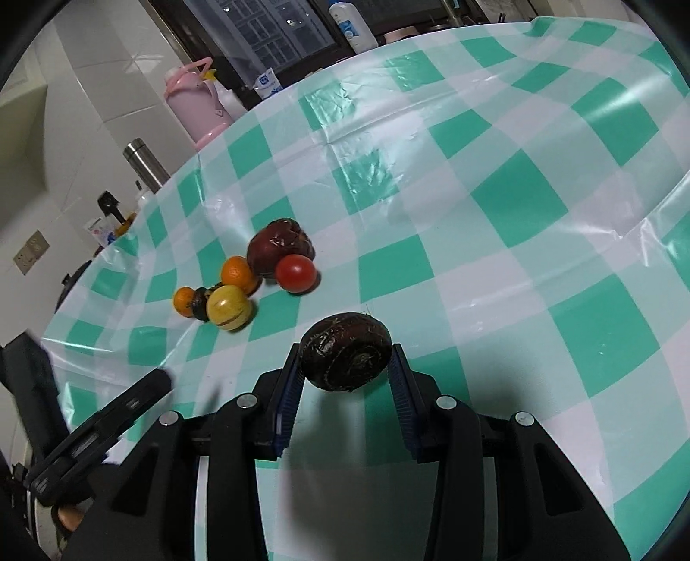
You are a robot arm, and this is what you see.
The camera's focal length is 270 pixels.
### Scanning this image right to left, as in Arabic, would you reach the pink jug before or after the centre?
after

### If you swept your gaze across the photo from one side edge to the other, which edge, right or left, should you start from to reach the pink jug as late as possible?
right

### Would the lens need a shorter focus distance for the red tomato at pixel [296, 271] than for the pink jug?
yes

